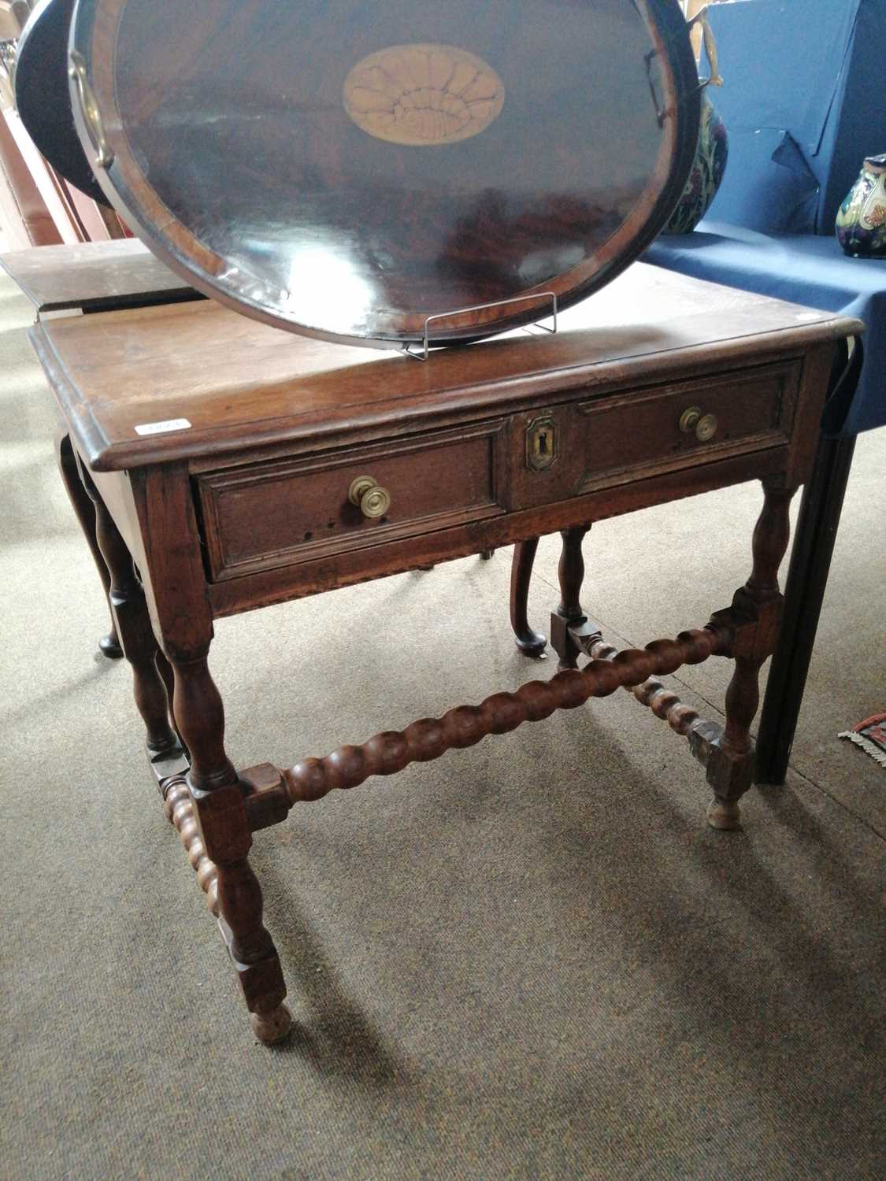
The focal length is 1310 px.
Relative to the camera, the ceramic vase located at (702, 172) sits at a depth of 1.90 m.
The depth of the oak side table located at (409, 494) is 1.40 m.
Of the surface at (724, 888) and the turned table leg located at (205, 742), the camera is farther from the surface at (724, 888).
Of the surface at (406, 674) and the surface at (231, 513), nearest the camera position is the surface at (231, 513).
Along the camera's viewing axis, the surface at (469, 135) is 1.42 m out.
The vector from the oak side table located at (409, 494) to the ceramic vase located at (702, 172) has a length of 0.82 m.
